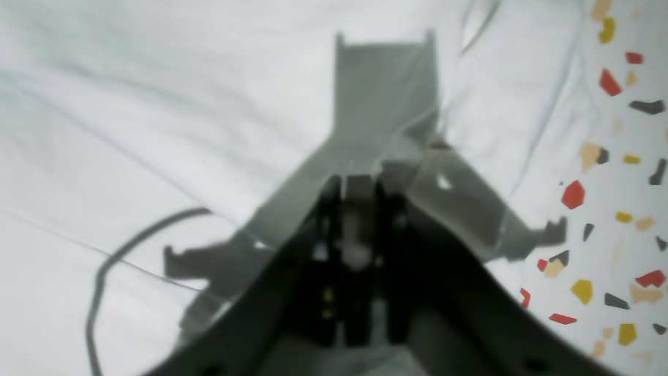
**Range to pixel [31, 66]? No need to be exact.**
The depth is 0.18 m.

**Estimate depth: pixel [105, 292]. No need to be exact.**
It's 0.18 m away.

**Range to pixel [308, 6]? No need to be exact.**
Around 0.19 m.

**How distant is pixel [308, 6] from pixel [401, 69]? No need to be exact.**
It's about 0.05 m.

**Checking: how far is pixel [105, 292] from pixel [31, 66]? No need to be exact.**
Around 0.10 m, point to point.

**Next, the distance between pixel [179, 168] and pixel [428, 77]. No need to be exact.**
About 0.12 m apart.

**Depth estimate for pixel [107, 47], please. No need to be exact.**
It's about 0.19 m away.

